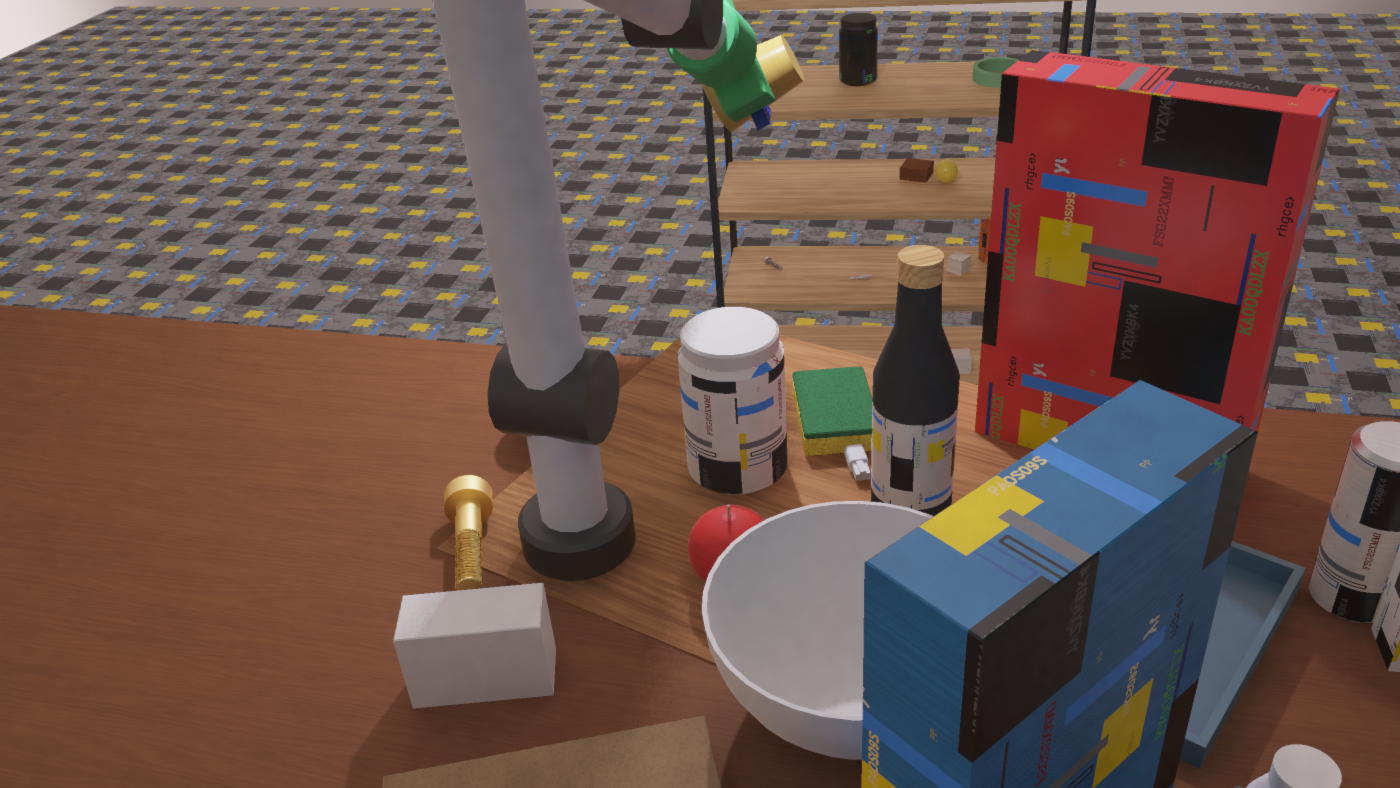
Question: Is the box at (x=476, y=645) nearer than 1000 millimetres to the camera or not?
a) No
b) Yes
Answer: b) Yes

Question: What's the spatial distance between pixel (x=1037, y=25) and the sponge at (x=833, y=409)?
a) 9380 millimetres
b) 4299 millimetres
Answer: b) 4299 millimetres

Question: When you look at this picture and think about how far things are from the camera, which would you say is nearer, the bottle at (x=915, y=393) or the plug at (x=857, y=461)?
a) the plug
b) the bottle
Answer: b) the bottle

Question: Say whether the sponge at (x=833, y=409) is located less than 400 millimetres from the camera that shot this.
a) No
b) Yes
Answer: a) No

Question: distance from camera to pixel (x=849, y=511)?
a) 802 millimetres
b) 1587 millimetres
c) 3139 millimetres
Answer: a) 802 millimetres

Question: The bottle at (x=915, y=393) and the box at (x=476, y=645): distance?
a) 162 millimetres
b) 335 millimetres
Answer: b) 335 millimetres

